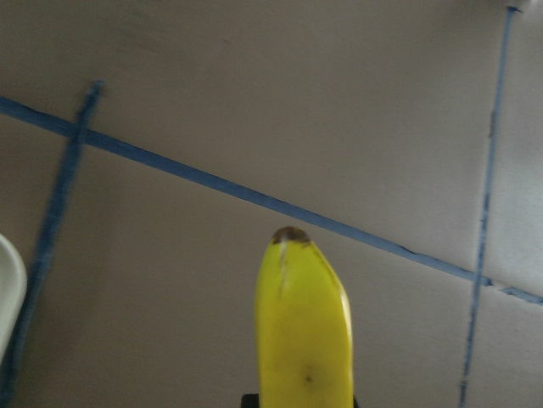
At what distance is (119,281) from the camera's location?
280 millimetres

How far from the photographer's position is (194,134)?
311 millimetres

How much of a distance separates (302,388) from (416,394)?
0.383 metres

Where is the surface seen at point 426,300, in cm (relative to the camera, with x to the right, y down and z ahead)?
(17.5, 10.7, 44.8)

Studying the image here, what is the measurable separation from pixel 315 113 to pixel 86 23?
0.201 metres

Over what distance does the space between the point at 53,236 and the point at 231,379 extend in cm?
17.6

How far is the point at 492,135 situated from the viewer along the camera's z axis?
0.526 metres

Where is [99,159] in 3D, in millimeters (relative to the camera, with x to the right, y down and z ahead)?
(-120, -33, 275)

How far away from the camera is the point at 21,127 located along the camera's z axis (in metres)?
0.251

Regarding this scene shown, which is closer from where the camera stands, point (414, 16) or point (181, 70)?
point (181, 70)

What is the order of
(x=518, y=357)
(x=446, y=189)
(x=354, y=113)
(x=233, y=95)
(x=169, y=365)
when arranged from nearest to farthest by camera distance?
1. (x=169, y=365)
2. (x=233, y=95)
3. (x=354, y=113)
4. (x=446, y=189)
5. (x=518, y=357)

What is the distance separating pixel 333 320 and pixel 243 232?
0.697ft

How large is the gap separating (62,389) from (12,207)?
4.85 inches

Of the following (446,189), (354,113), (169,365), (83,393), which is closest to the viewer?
(83,393)

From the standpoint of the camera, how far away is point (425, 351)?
17.51 inches

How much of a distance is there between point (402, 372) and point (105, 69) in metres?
0.405

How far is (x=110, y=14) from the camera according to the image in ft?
0.920

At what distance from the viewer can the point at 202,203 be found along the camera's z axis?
31.3 centimetres

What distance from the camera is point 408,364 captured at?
43.0 centimetres

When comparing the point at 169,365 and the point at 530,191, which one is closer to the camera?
the point at 169,365

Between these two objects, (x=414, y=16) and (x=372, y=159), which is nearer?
(x=372, y=159)

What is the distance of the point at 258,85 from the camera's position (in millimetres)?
342

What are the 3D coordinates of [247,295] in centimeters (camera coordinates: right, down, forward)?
(-2.1, 7.5, 33.2)
